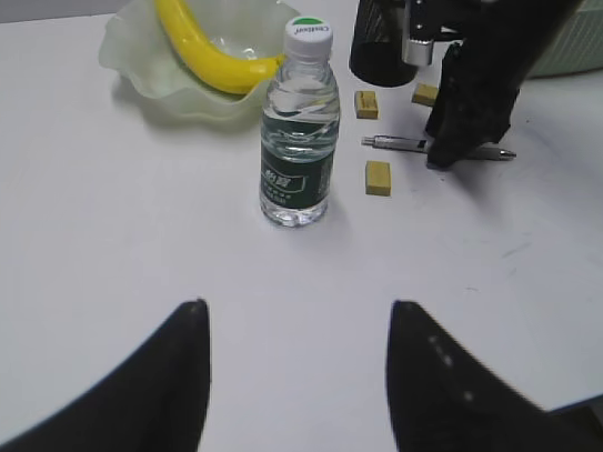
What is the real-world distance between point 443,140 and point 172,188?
0.240 metres

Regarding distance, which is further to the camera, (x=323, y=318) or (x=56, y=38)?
(x=56, y=38)

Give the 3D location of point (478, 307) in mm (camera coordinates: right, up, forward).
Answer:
(132, -60, 421)

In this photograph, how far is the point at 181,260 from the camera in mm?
425

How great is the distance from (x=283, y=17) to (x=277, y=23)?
0.42 inches

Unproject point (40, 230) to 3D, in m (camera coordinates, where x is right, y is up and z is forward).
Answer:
(-0.208, -0.003, 0.433)

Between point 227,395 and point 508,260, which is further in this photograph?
point 508,260

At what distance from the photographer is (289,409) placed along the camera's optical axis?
1.177ft

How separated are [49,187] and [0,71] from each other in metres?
0.189

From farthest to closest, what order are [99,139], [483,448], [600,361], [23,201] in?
1. [99,139]
2. [23,201]
3. [600,361]
4. [483,448]

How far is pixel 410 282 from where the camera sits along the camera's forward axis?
43.0cm

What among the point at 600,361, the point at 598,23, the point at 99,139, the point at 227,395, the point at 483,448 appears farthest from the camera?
the point at 598,23

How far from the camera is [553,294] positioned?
0.433 m

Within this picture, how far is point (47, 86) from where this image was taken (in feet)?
1.804

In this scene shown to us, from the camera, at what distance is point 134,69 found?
54.1 centimetres

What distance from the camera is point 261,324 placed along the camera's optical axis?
0.396 meters

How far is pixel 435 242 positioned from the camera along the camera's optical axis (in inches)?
18.01

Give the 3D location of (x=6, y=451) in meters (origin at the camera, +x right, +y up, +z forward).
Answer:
(-0.035, -0.027, 0.067)

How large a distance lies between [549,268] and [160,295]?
0.306 metres

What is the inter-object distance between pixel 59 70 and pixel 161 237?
26.1cm

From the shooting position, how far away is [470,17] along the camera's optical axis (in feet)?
1.337

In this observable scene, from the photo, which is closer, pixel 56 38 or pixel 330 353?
pixel 330 353

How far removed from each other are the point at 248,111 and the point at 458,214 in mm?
223
